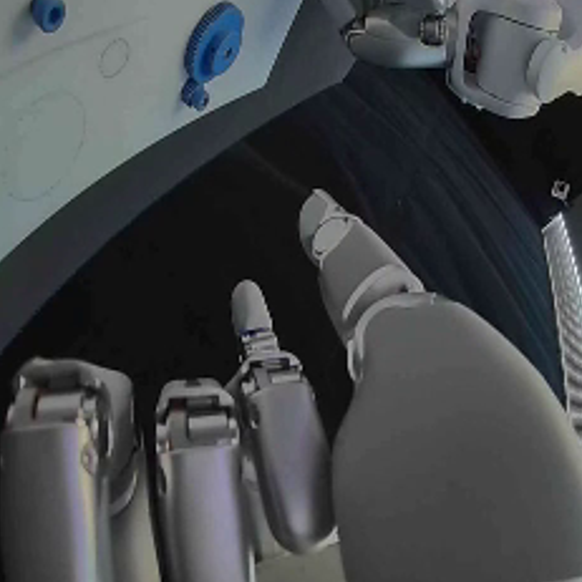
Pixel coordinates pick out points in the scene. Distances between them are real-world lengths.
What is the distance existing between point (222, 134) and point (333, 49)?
0.28m

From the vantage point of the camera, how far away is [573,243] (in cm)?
201.9

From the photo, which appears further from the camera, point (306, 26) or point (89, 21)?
point (306, 26)

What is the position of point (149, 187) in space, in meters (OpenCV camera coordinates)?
(-0.156, -0.092, 0.358)

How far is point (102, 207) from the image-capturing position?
294mm

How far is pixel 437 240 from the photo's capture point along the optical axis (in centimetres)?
124.5

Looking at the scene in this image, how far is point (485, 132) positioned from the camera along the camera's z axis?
7.619 feet

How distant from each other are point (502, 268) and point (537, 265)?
85.8 centimetres

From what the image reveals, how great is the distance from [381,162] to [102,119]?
3.844 feet

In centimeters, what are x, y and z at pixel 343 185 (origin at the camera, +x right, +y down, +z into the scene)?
(15.7, -26.2, 102.0)

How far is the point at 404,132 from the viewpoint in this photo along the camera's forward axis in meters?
1.55

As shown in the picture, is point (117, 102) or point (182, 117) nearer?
point (117, 102)

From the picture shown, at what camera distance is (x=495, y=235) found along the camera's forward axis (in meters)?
1.70

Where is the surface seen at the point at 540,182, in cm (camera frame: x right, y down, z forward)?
(199.6, -78.4, 225.4)

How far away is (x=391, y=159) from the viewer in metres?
1.31

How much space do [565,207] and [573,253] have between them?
0.49 metres

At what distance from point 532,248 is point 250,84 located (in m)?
2.59

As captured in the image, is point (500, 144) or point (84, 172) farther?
point (500, 144)

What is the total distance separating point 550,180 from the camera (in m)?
2.22

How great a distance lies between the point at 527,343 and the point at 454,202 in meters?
0.69

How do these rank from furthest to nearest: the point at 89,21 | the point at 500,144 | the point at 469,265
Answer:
the point at 500,144 > the point at 469,265 > the point at 89,21

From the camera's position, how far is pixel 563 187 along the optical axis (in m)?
2.17

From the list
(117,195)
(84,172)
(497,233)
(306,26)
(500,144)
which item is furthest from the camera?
(500,144)
